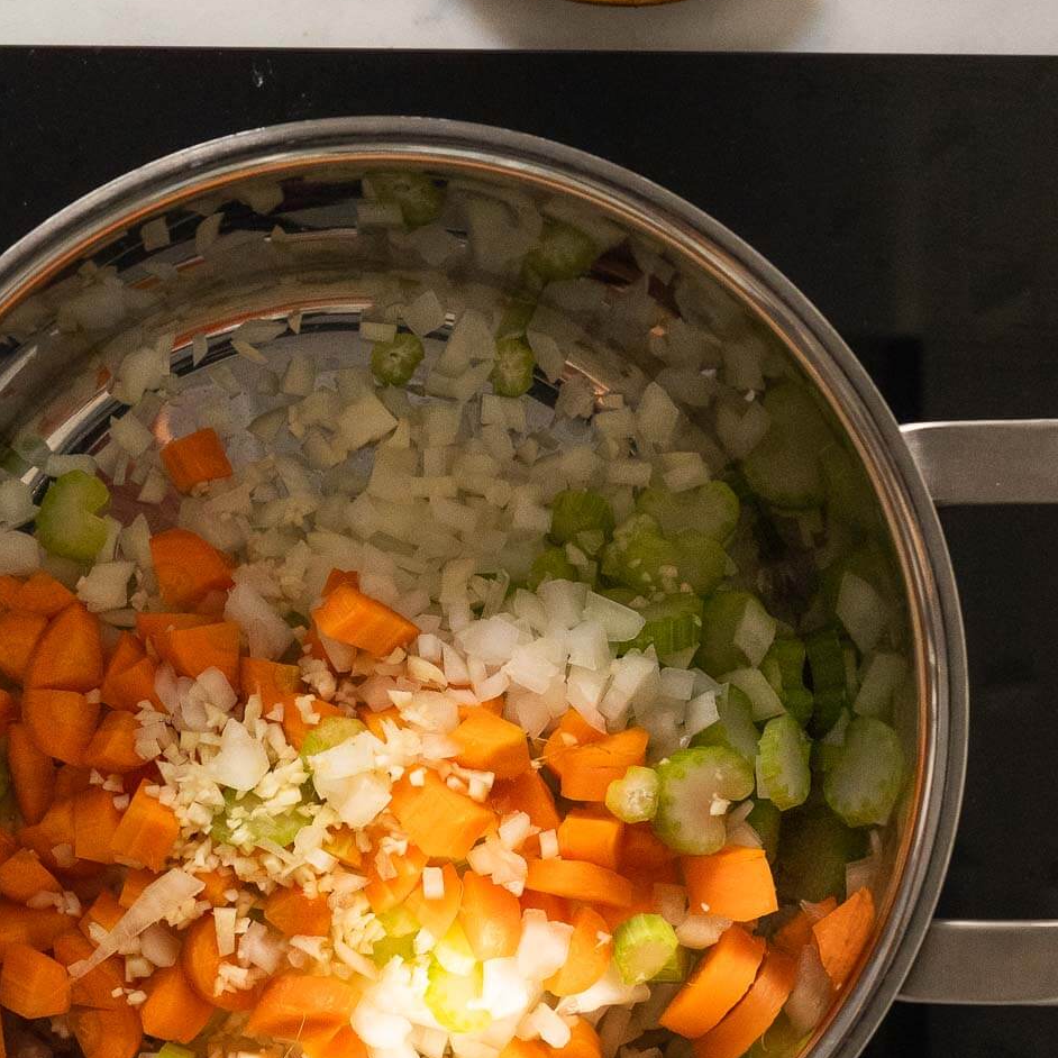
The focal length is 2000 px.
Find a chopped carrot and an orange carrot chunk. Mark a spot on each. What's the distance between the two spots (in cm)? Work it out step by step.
Chopped carrot: pixel (716, 985), depth ≈ 42.8 cm
Orange carrot chunk: pixel (748, 1015), depth ≈ 43.1 cm
Gap in the image plane ≈ 1.0 cm
Depth gap = 43.1 - 42.8 = 0.3 cm
Straight-line distance = √(gap in the image plane² + depth gap²) = √(1.0² + 0.3²) = 1.0 cm
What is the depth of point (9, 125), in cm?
43.1
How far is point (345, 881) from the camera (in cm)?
42.6
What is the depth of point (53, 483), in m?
0.45
